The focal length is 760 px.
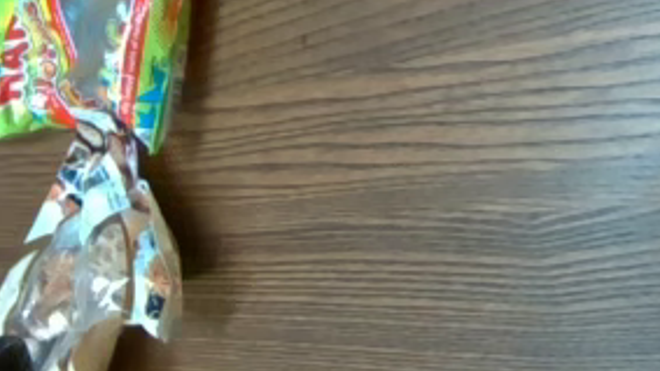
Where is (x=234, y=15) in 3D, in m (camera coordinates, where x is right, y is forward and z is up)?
(-0.050, 0.400, 0.090)

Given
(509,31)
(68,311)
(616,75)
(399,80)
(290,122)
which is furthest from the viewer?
(68,311)

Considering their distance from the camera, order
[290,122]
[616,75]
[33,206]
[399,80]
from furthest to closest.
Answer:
[33,206]
[290,122]
[399,80]
[616,75]

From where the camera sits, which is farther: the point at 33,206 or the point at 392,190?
the point at 33,206

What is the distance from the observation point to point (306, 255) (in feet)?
1.268

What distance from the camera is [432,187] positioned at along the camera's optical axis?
0.345m

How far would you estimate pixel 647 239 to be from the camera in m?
0.295

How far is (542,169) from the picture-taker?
12.45 inches

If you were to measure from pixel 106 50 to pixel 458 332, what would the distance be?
224 mm

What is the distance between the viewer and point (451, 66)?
0.335m

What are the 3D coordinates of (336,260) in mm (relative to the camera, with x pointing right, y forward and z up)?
(4, 376, -36)

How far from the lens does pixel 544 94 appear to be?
313 mm

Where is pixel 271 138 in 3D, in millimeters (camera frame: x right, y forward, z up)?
(-29, 392, 25)

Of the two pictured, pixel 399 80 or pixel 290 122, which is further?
pixel 290 122

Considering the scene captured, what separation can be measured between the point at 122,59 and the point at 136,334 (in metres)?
0.163

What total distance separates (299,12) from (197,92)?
0.256 ft

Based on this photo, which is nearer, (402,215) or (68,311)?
(402,215)

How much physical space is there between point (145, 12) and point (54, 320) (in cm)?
16.9

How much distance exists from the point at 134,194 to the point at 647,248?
256 mm

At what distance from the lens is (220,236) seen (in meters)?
0.416

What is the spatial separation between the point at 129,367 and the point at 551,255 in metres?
0.263

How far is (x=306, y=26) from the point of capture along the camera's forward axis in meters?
0.376

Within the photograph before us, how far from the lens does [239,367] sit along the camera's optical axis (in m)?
0.416
